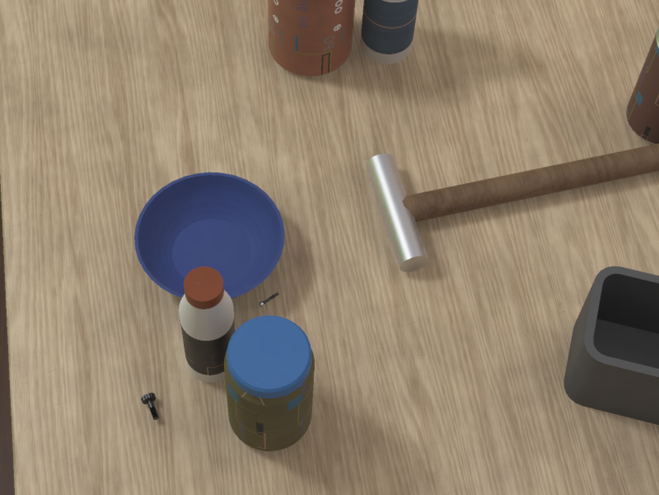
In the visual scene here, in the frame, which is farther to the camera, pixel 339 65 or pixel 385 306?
pixel 339 65

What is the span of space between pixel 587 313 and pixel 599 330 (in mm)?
85

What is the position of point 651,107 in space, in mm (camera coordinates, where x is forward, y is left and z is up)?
(1184, -295, 128)

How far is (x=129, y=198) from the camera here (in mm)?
1177

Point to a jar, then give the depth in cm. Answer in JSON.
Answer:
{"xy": [269, 383], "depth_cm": 96.0}

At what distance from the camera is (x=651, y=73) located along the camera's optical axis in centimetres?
115.9

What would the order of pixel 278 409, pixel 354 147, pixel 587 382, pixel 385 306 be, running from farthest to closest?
pixel 354 147
pixel 385 306
pixel 587 382
pixel 278 409

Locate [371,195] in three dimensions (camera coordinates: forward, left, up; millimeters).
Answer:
(1188, -38, 48)

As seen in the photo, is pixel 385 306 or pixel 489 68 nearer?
pixel 385 306

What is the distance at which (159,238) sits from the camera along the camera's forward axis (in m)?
1.143

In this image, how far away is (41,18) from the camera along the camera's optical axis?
127.6cm

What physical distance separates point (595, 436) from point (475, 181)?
0.253m

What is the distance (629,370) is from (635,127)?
298mm

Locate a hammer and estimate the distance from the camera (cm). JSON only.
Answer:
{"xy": [488, 193], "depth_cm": 116.5}

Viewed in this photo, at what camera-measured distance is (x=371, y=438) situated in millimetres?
1070

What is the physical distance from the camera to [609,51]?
4.200ft

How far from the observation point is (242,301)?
3.704 feet

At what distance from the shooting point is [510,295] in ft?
3.743

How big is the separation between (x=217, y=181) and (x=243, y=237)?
55 mm
